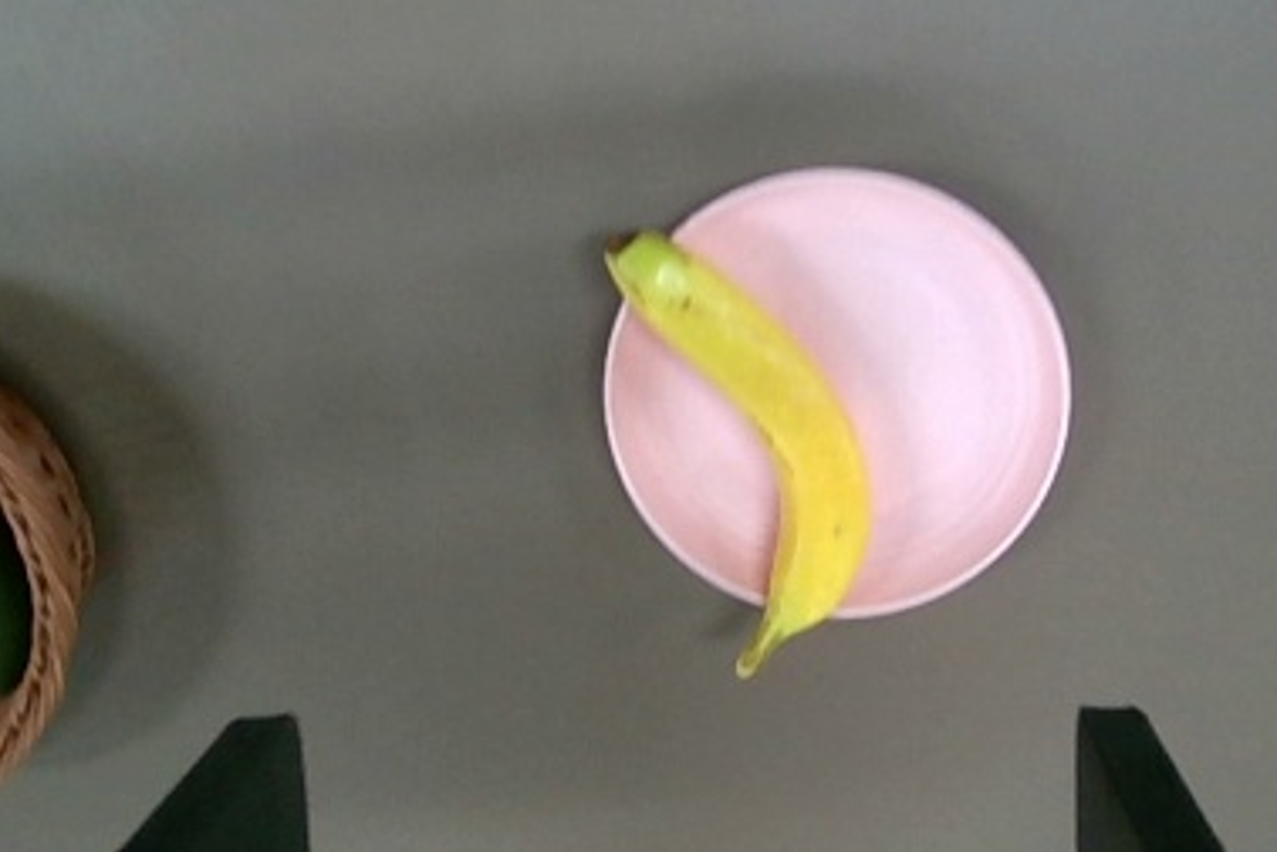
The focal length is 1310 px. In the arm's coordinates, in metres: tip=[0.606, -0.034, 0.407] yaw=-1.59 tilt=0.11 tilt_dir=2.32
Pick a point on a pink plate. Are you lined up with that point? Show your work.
Pink plate: at (930, 322)
Going straight down, the gripper lands at: (818, 220)
Offset right in the image ≈ 0.048 m
Offset up in the image ≈ -0.045 m
Image right, in the arm's axes = (cos(yaw), sin(yaw)) = (cos(-1.59), sin(-1.59)) = (-0.019, -1.000)
Image up, in the arm's axes = (-sin(yaw), cos(yaw)) = (1.000, -0.019)
Move = offset right × image right + offset up × image up = 0.048 × (-0.019, -1.000) + (-0.045) × (1.000, -0.019) = (-0.046, -0.047) m
New position = tip + move = (0.606, -0.034) + (-0.046, -0.047) = (0.560, -0.081) m
Distance to move = √((-0.046)² + (-0.047)²) = 0.066 m
Lined up (within 0.02 m)? 0.066 ≥ 0.02, so no
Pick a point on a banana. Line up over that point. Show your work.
Banana: at (677, 289)
Going straight down, the gripper lands at: (818, 220)
Offset right in the image ≈ -0.055 m
Offset up in the image ≈ -0.021 m
Image right, in the arm's axes = (cos(yaw), sin(yaw)) = (cos(-1.59), sin(-1.59)) = (-0.019, -1.000)
Image up, in the arm's axes = (-sin(yaw), cos(yaw)) = (1.000, -0.019)
Move = offset right × image right + offset up × image up = -0.055 × (-0.019, -1.000) + (-0.021) × (1.000, -0.019) = (-0.020, 0.055) m
New position = tip + move = (0.606, -0.034) + (-0.020, 0.055) = (0.586, 0.021) m
Distance to move = √((-0.020)² + 0.055²) = 0.059 m
Lined up before moving (within 0.02 m)? 0.059 ≥ 0.02, so no
